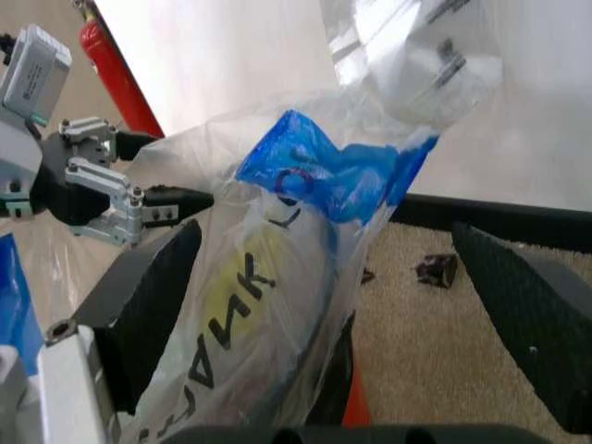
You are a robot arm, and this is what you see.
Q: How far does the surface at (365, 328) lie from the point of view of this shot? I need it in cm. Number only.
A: 45.6
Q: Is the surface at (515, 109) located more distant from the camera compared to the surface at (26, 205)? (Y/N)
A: Y
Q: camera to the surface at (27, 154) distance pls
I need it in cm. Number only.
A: 20.7
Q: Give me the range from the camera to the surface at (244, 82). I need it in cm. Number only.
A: 60.3
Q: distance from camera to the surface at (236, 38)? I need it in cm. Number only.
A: 55.3
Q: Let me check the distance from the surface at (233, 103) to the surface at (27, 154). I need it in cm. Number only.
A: 48.6
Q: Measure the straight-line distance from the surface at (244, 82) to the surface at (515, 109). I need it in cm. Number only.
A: 45.3
